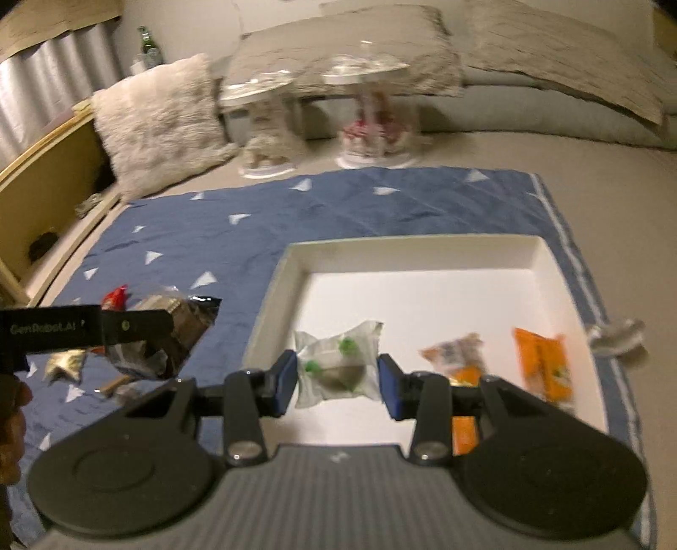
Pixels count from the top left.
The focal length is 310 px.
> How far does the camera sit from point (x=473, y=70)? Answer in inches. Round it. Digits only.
26
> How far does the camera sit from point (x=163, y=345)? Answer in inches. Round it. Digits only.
6
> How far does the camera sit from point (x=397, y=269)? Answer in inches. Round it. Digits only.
16
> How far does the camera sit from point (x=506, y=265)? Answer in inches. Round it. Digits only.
15
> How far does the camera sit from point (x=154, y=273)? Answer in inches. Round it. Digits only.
20
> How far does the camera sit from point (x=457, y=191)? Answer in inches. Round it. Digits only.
20
